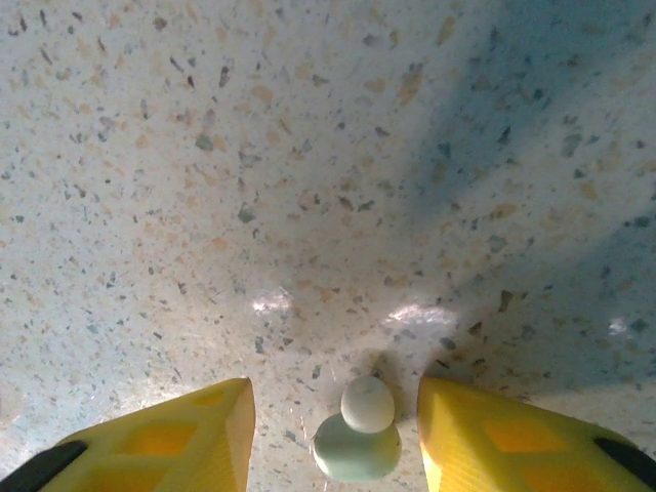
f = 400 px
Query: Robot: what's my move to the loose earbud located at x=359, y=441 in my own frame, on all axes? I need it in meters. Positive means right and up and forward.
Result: [0.005, -0.003, -0.009]
